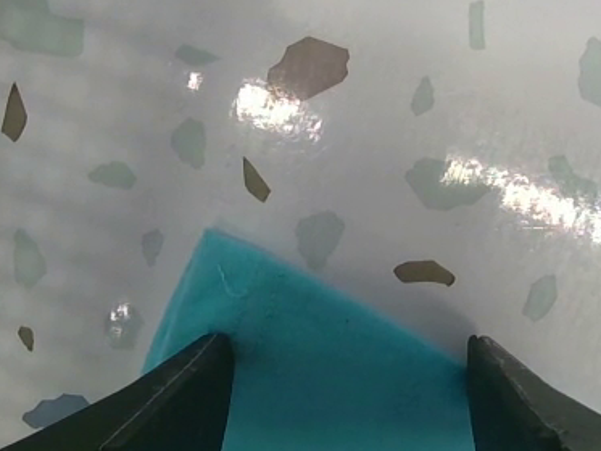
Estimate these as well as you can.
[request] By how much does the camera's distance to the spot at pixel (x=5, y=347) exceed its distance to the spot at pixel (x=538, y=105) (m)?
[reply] 0.026
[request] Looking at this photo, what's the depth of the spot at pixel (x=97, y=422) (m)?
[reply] 0.094
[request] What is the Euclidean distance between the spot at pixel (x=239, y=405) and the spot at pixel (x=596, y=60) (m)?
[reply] 0.117
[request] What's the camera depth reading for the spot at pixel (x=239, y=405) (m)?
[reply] 0.157
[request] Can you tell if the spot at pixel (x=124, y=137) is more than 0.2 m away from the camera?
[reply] no
